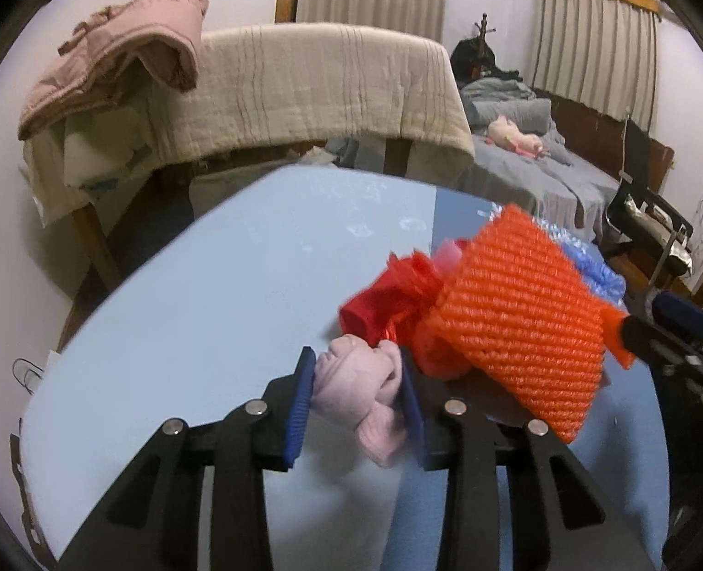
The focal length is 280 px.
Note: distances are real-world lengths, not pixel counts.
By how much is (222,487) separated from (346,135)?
631 millimetres

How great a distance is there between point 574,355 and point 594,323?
0.028 m

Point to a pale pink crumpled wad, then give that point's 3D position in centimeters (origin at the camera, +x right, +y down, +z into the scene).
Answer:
(361, 390), at (0.4, 3.8, 9.8)

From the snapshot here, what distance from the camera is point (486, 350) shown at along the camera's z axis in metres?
0.134

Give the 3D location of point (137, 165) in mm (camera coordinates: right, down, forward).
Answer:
(-441, -246, 416)

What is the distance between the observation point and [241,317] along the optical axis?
20.6 centimetres

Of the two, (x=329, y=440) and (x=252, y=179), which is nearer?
(x=329, y=440)

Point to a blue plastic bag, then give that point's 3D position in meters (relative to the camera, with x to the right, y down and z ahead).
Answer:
(597, 274), at (0.248, -0.011, 0.204)

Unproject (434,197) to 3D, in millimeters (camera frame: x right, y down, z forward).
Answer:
(122, -130, 390)

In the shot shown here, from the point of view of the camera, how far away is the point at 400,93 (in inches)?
20.82

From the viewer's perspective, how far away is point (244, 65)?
388mm

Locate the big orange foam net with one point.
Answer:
(519, 316)

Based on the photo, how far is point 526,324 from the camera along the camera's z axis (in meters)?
0.133

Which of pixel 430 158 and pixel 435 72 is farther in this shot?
pixel 430 158

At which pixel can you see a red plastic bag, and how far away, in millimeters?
(391, 297), 187 millimeters

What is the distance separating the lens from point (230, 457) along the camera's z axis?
0.055m

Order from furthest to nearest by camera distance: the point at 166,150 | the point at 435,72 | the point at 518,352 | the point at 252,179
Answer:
the point at 252,179
the point at 435,72
the point at 166,150
the point at 518,352

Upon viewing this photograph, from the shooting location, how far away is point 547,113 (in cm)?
113.4

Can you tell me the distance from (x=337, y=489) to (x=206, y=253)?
247 mm

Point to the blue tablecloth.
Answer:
(180, 316)

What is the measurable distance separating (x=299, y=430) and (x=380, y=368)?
0.132 ft

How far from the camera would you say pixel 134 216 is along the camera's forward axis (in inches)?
46.38
